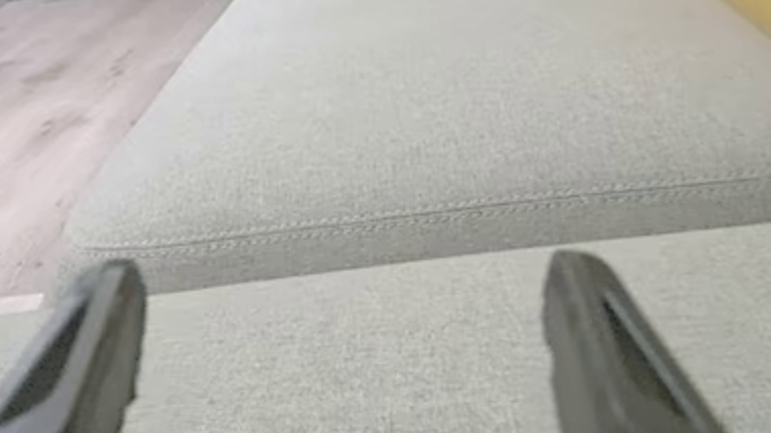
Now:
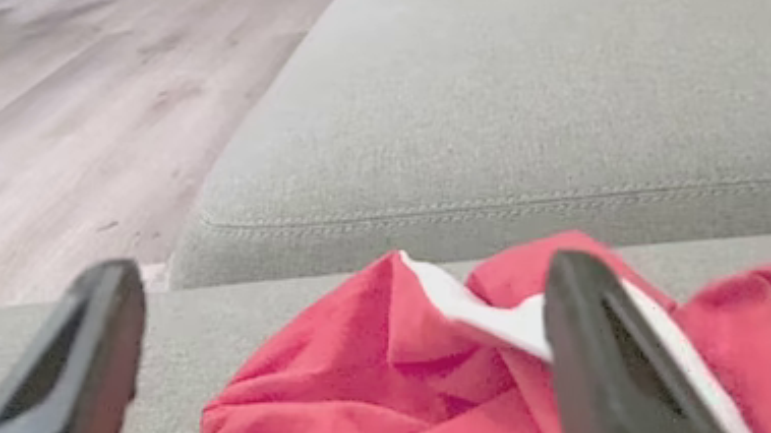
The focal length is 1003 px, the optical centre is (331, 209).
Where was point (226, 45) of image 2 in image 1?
[112, 74]
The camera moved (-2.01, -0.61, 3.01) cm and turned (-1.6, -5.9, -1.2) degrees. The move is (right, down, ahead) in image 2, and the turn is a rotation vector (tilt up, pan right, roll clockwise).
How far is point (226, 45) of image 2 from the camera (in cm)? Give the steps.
In image 1: (112, 74)
Lens distortion: small
With the camera's turn undone = (112, 74) rotated by (1.6, 5.9, 1.2) degrees = (221, 44)
Parallax in x = 221 - 226 = -5 px, too small to triangulate
Estimated depth: about 244.4 cm
